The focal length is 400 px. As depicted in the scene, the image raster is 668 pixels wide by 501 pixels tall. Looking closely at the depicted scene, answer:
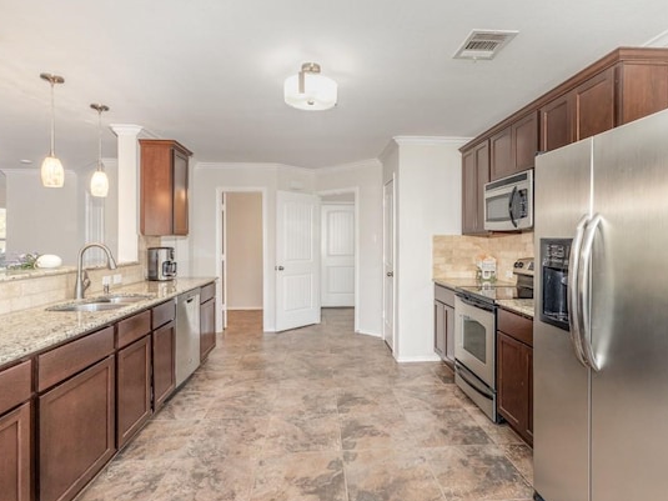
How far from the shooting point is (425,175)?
14.3ft

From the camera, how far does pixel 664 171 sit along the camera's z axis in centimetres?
123

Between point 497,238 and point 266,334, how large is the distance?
333cm

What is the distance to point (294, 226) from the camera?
5.94 metres

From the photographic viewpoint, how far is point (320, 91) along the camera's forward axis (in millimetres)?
2301

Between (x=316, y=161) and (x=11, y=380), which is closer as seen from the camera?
(x=11, y=380)

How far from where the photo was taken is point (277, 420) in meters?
2.94

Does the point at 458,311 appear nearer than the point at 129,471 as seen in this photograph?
No

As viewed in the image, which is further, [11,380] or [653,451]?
[11,380]

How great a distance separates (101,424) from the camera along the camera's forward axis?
218cm

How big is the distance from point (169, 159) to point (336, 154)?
6.74 ft

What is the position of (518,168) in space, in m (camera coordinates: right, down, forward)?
(1.50, -0.67, 3.16)

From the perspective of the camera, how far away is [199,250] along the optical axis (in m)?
5.79

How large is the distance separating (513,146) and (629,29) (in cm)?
124

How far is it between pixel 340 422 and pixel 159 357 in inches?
55.9

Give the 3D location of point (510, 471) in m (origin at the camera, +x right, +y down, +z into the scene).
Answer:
(1.01, 1.26, 2.26)

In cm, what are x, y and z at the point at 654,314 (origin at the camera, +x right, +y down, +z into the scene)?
(104, 21, 126)

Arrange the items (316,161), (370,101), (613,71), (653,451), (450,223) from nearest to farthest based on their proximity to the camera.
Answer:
1. (653,451)
2. (613,71)
3. (370,101)
4. (450,223)
5. (316,161)

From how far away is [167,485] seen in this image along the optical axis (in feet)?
7.15

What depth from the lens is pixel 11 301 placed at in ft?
7.70

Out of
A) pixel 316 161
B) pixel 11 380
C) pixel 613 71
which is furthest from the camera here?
pixel 316 161

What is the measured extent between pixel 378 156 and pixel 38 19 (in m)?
3.86

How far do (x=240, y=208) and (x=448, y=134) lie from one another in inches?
179
